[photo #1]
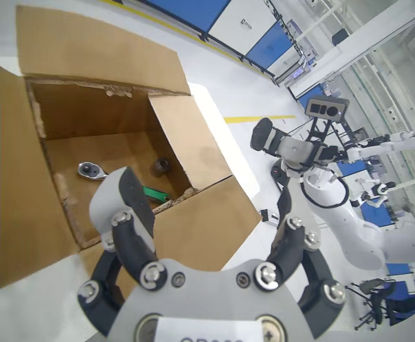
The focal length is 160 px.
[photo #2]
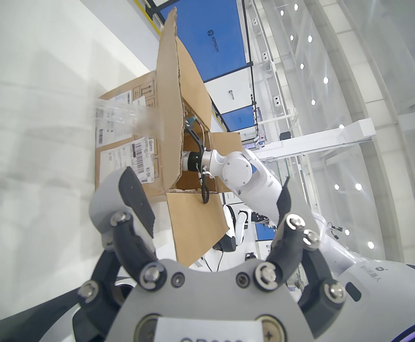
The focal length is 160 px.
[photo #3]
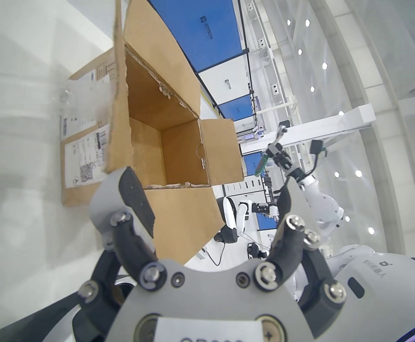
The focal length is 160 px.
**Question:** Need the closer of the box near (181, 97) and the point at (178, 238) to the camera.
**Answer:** point at (178, 238)

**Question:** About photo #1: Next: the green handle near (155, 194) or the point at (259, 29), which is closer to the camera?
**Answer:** green handle near (155, 194)

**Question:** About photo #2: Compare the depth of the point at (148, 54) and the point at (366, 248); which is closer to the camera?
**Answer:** point at (148, 54)

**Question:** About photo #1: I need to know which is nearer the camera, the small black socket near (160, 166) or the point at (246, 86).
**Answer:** small black socket near (160, 166)

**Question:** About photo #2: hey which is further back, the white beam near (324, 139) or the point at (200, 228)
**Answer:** white beam near (324, 139)

